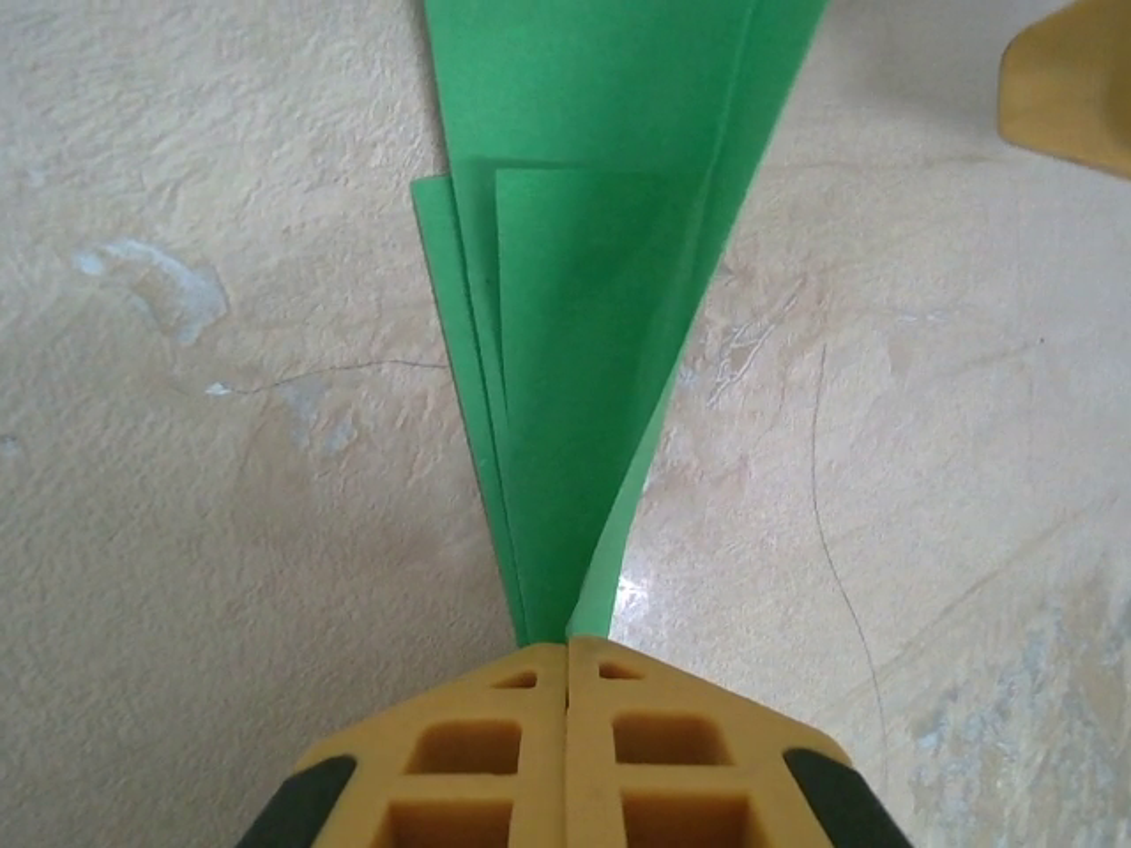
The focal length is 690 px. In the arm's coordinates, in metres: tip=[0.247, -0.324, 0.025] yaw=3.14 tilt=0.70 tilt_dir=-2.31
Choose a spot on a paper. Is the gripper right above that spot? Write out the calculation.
Paper: at (610, 122)
Going straight down, the gripper lands at: (535, 654)
Error right in the picture ≈ 0.010 m
Error up in the picture ≈ 0.080 m
Picture right, in the arm's axes = (cos(yaw), sin(yaw)) = (cos(3.14), sin(3.14)) = (-1.000, 0.002)
Picture up, in the arm's axes = (-sin(yaw), cos(yaw)) = (-0.002, -1.000)
Move = error right · picture right + error up · picture up = 0.010 · (-1.000, 0.002) + 0.080 · (-0.002, -1.000) = (-0.010, -0.080) m
New position = tip + move = (0.247, -0.324) + (-0.010, -0.080) = (0.237, -0.404) m
Distance to move = √((-0.010)² + (-0.080)²) = 0.081 m
Lined up (within 0.02 m)? 0.081 ≥ 0.02, so no
